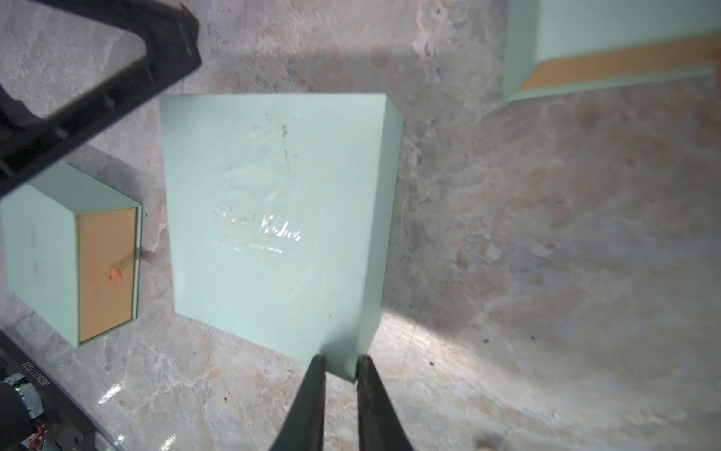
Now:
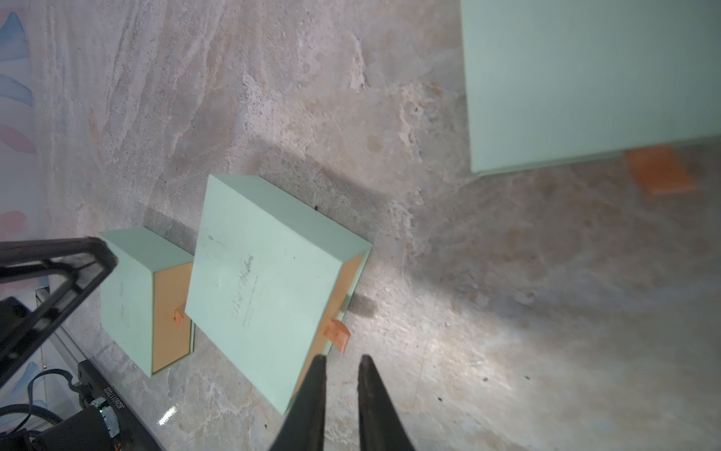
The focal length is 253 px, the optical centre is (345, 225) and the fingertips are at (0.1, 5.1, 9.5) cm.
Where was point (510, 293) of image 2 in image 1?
[527, 244]
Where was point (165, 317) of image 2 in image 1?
[97, 274]
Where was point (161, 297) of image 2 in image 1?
[90, 248]
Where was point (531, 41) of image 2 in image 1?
out of view
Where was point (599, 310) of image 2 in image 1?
[625, 262]
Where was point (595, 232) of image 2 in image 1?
[636, 172]
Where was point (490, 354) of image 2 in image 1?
[494, 313]
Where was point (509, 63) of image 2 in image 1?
out of view
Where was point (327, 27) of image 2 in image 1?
out of view
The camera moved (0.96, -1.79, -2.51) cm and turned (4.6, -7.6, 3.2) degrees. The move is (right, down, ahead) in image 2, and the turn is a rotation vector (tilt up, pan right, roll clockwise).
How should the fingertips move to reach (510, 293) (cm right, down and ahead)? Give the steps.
Match in image 1: (527, 244)
Lens distortion: small
With the camera's turn undone = (527, 244) rotated by (-4.6, 7.6, -3.2) degrees = (587, 256)
Disparity in x = 587 - 510 = 77 px
Pixels from centre = 587 - 345 = 242 px
Depth = (focal length × move right - pixels from centre × move ahead) / disparity = (253 × 0.96 - 242 × (-2.51)) / 77 = (242.88 - (-607.42)) / 77 = 850.3 / 77 = 11.0 cm
Right of the camera ≈ 7.2 cm
Down from the camera ≈ 2.7 cm
Offset = (right, down, depth) - fingertips = (7.2, 2.7, 11.0) - (0.1, 5.1, 9.5) = (7.1, -2.4, 1.5) cm
Between the fingers? no
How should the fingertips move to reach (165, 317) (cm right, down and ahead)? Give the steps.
Match in image 1: (97, 274)
Lens distortion: small, but non-square pixels can throw off triangulation
Depth by eye ≈ 20.2 cm
Right of the camera ≈ -14.3 cm
Down from the camera ≈ 6.8 cm
Offset = (right, down, depth) - fingertips = (-14.3, 6.8, 20.2) - (0.1, 5.1, 9.5) = (-14.4, 1.7, 10.7) cm
Between the fingers? no
